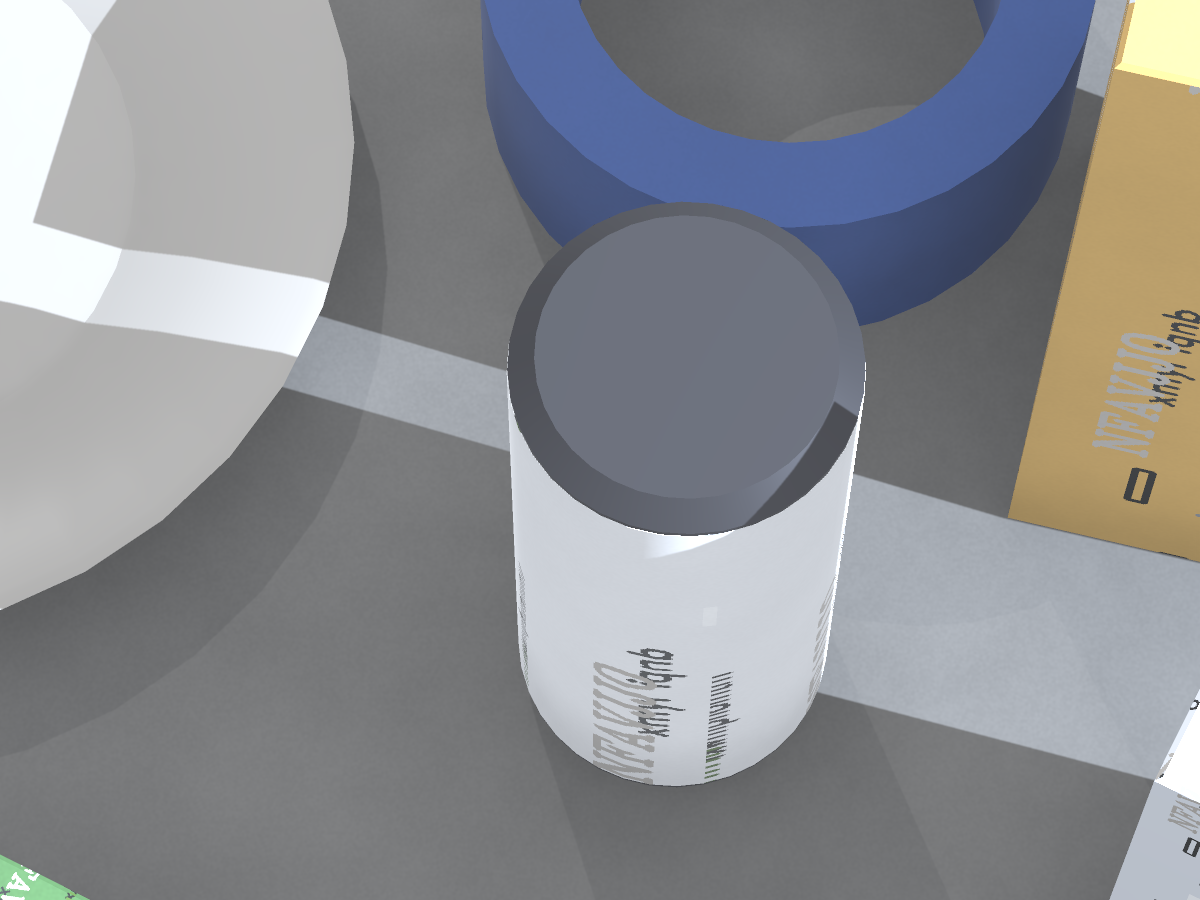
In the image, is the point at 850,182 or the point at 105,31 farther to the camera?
the point at 105,31

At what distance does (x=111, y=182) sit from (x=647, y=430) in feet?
0.617

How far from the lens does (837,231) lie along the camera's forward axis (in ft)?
2.629

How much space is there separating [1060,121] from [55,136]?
18.0cm

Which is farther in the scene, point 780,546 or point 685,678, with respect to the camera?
point 685,678

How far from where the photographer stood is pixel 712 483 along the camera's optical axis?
2.263 ft

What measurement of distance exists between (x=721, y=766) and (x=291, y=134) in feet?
0.455

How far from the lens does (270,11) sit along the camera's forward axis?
85.0cm

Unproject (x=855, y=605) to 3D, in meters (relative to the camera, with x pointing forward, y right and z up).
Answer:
(0.825, 0.044, -0.027)

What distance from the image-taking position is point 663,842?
80.9 centimetres

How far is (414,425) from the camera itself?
837 mm

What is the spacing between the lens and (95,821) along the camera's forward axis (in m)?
0.811

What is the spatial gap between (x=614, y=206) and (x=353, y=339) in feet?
0.194

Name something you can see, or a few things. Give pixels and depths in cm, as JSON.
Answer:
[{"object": "can", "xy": [680, 487], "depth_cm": 69.0}]

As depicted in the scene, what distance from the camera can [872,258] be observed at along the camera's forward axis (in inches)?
32.12

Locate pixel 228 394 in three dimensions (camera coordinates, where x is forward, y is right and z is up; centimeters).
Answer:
(82.2, -6.4, 1.0)

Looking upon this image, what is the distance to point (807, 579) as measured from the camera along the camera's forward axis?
73.5 cm

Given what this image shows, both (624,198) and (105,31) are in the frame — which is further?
(105,31)
